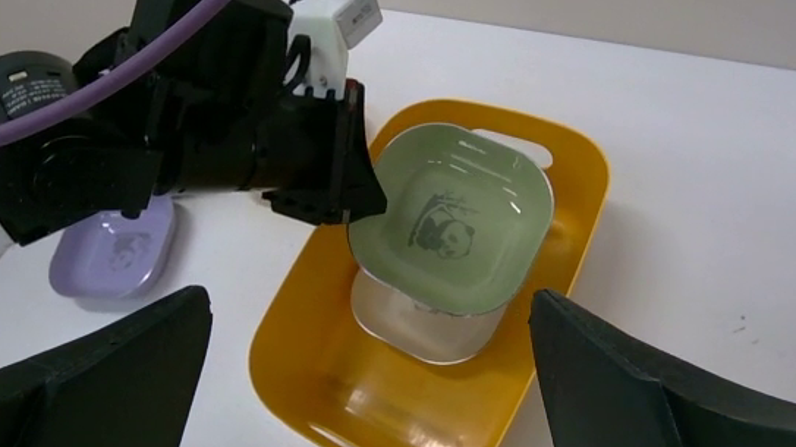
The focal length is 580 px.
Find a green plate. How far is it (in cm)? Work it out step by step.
Location: (459, 235)
Opposite edges: (417, 300), (486, 138)
Apparent span = sqrt((486 - 417)^2 + (300 - 138)^2) = 176 px
Real span: about 14.2 cm
Depth = focal length * real span / apparent span = 580 * 14.2 / 176 = 46.8 cm
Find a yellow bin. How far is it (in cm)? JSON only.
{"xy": [417, 422], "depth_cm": 50.1}
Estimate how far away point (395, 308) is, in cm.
54.0
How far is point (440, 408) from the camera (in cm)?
50.2
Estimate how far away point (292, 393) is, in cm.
49.5
